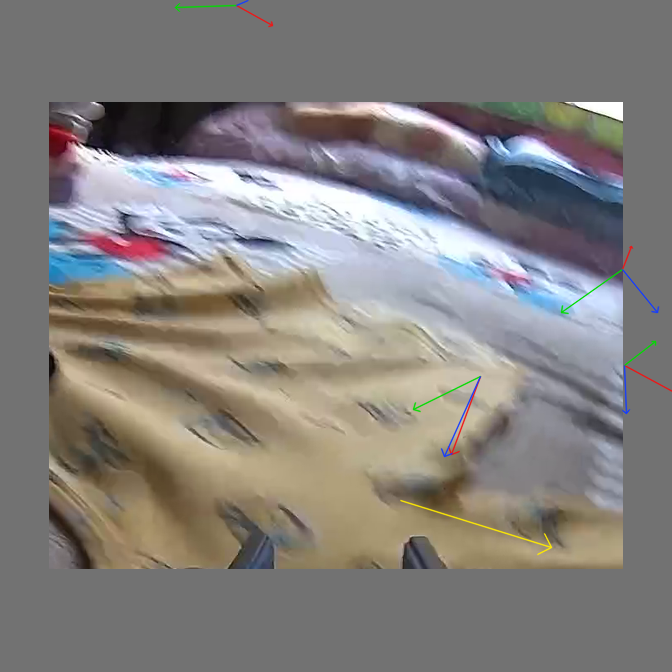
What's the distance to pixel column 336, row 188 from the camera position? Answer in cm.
130.6 centimetres
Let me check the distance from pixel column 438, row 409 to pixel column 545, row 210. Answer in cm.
113.6 centimetres
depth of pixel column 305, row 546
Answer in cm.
20.4 centimetres
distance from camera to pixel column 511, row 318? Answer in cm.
57.7 centimetres
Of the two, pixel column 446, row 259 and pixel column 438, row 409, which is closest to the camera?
pixel column 438, row 409
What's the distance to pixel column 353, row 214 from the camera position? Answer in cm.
97.5 centimetres
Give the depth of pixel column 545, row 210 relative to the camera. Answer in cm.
134.0 centimetres
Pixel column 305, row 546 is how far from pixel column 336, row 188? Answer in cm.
116.8 centimetres
